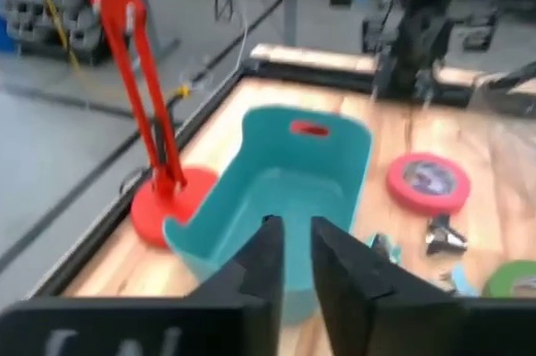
the on-screen vertical direction for getting the teal bin at x=292, y=178 to the green tape roll is down
The side of the image the green tape roll must move toward to reach the teal bin at x=292, y=178 is the left.
